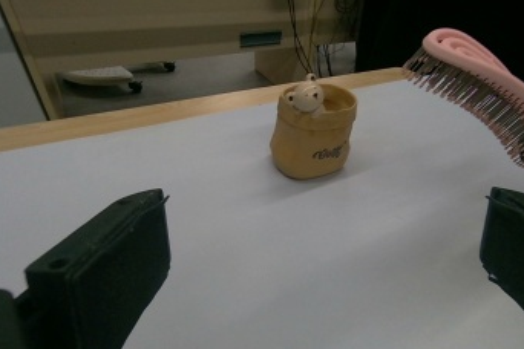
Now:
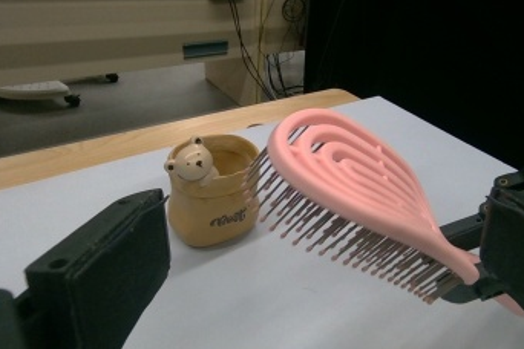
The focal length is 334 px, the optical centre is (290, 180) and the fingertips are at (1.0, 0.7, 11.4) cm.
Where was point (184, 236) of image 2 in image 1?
[287, 167]
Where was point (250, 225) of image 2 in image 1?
[341, 165]
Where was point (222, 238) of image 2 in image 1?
[319, 172]
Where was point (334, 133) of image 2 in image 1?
[460, 43]
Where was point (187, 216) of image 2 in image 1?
[293, 148]
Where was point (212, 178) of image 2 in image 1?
[321, 112]
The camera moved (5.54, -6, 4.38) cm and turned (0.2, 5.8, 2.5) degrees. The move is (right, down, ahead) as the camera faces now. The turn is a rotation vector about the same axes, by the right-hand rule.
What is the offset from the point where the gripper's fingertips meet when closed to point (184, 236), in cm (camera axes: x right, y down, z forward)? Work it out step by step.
Same point in image 1: (287, 167)
Lens distortion: small
With the camera's turn undone = (287, 167) rotated by (-0.2, -5.8, -2.5) degrees = (253, 169)
Shift in x = 253 - 184 = 69 px
Pixels from centre = 253 - 290 = -37 px
Depth = (focal length * move right - pixels from centre * move ahead) / shift = (334 * 5.54 - (-37) * 4.38) / 69 = (1850.36 - (-162.06)) / 69 = 2012.42 / 69 = 29.2 cm
Right of the camera = (x - centre x) * depth / focal length = (184 - 290) * 29.2 / 334 = -9.3 cm
Down from the camera = (y - centre y) * depth / focal length = (236 - 180) * 29.2 / 334 = 4.9 cm
Offset = (right, down, depth) - fingertips = (-9.3, 4.9, 29.2) - (1.0, 0.7, 11.4) = (-10.3, 4.2, 17.8) cm
Between the fingers? no
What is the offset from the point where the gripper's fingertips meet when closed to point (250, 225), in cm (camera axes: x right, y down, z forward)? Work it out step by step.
Same point in image 1: (341, 165)
Lens distortion: small
With the camera's turn undone = (341, 165) rotated by (-0.2, -5.8, -2.5) degrees = (306, 165)
Shift in y = 165 - 225 = -60 px
Pixels from centre = 165 - 180 = -15 px
Depth = (focal length * move down - pixels from centre * move ahead) / shift = (334 * (-6) - (-15) * 4.38) / (-60) = (-2004 - (-65.7)) / (-60) = -1938.3 / (-60) = 32.3 cm
Right of the camera = (x - centre x) * depth / focal length = (250 - 290) * 32.3 / 334 = -3.9 cm
Down from the camera = (y - centre y) * depth / focal length = (225 - 180) * 32.3 / 334 = 4.4 cm
Offset = (right, down, depth) - fingertips = (-3.9, 4.4, 32.3) - (1.0, 0.7, 11.4) = (-4.9, 3.7, 20.9) cm
Between the fingers? no
